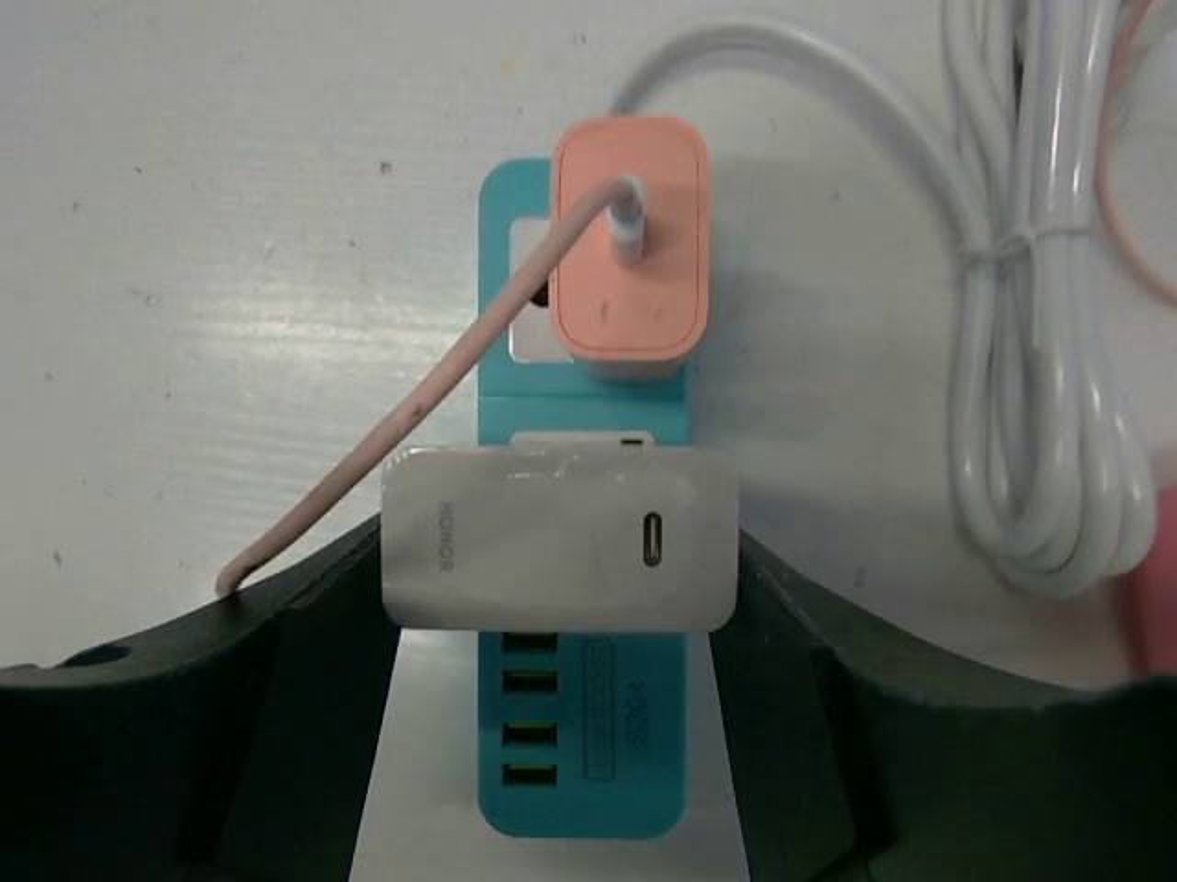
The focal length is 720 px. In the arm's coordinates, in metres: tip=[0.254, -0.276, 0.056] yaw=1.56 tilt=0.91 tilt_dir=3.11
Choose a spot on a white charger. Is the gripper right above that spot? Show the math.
White charger: pixel (574, 537)
Where the gripper would land: (557, 531)
Offset right in the picture ≈ 0.003 m
Offset up in the picture ≈ 0.003 m
Picture right, in the arm's axes = (cos(yaw), sin(yaw)) = (cos(1.56), sin(1.56)) = (0.011, 1.000)
Picture up, in the arm's axes = (-sin(yaw), cos(yaw)) = (-1.000, 0.011)
Move = offset right * picture right + offset up * picture up = 0.003 * (0.011, 1.000) + 0.003 * (-1.000, 0.011) = (-0.003, 0.003) m
Target = tip + move = (0.254, -0.276) + (-0.003, 0.003) = (0.251, -0.273) m
Distance to move = sqrt((-0.003)^2 + 0.003^2) = 0.004 m
Lined up (within 0.02 m)? 0.004 < 0.02, so yes
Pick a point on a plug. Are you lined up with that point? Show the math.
Plug: pixel (628, 293)
Where the gripper would land: (557, 531)
Offset right in the picture ≈ 0.012 m
Offset up in the picture ≈ 0.043 m
Picture right, in the arm's axes = (cos(yaw), sin(yaw)) = (cos(1.56), sin(1.56)) = (0.011, 1.000)
Picture up, in the arm's axes = (-sin(yaw), cos(yaw)) = (-1.000, 0.011)
Move = offset right * picture right + offset up * picture up = 0.012 * (0.011, 1.000) + 0.043 * (-1.000, 0.011) = (-0.043, 0.012) m
Target = tip + move = (0.254, -0.276) + (-0.043, 0.012) = (0.211, -0.264) m
Distance to move = sqrt((-0.043)^2 + 0.012^2) = 0.045 m
Lined up (within 0.02 m)? 0.045 >= 0.02, so no
